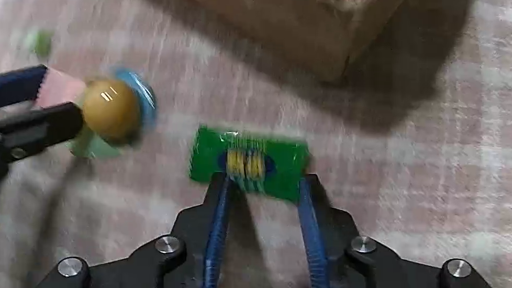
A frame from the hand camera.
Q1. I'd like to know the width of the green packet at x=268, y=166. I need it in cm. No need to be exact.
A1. Somewhere near 2 cm.

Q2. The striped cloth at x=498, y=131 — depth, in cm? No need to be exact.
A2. I'd say 12 cm.

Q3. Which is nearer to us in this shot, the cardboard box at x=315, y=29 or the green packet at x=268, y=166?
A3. The cardboard box is closest.

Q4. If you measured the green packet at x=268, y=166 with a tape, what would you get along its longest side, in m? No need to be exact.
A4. I make the green packet at x=268, y=166 about 0.05 m.

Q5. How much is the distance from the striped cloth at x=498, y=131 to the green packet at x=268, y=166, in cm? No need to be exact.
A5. Roughly 11 cm in a straight line.

